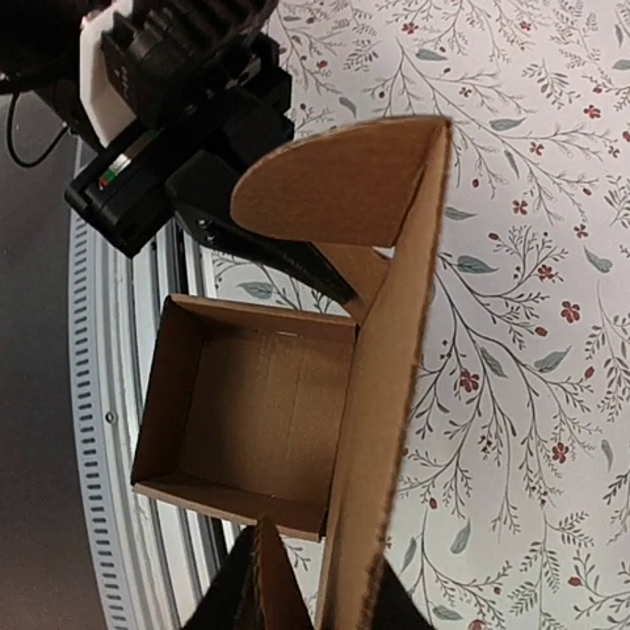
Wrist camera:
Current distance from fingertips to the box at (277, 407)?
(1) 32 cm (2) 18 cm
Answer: 2
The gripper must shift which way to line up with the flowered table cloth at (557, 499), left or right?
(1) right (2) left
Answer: 1
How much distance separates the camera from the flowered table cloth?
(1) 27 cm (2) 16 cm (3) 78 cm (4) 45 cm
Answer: 1
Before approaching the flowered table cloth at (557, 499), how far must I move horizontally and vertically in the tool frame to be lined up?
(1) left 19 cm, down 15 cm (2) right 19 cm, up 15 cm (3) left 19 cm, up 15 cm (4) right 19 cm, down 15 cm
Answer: 4
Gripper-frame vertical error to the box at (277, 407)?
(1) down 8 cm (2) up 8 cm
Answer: 1
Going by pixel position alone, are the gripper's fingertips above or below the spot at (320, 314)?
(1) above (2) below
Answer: 2
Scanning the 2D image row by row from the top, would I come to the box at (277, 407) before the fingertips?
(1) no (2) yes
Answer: 2
